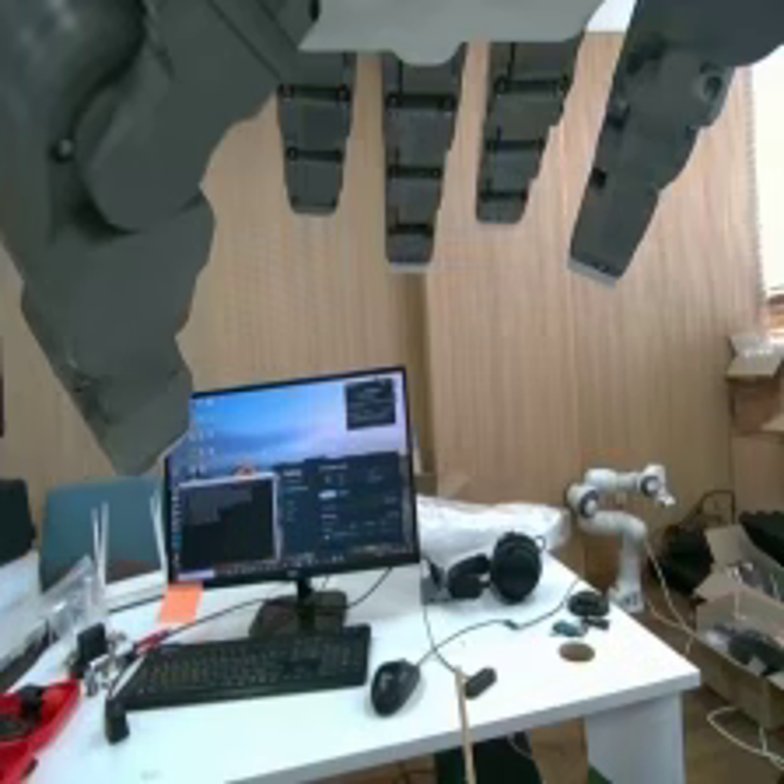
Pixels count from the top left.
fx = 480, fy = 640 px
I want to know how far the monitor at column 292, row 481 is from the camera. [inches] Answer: 40.8
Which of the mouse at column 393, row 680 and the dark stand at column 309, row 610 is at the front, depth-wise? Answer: mouse
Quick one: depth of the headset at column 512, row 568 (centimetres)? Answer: 100.8
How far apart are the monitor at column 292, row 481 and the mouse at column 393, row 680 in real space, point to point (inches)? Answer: 16.2
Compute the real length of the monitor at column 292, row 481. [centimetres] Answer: 53.1
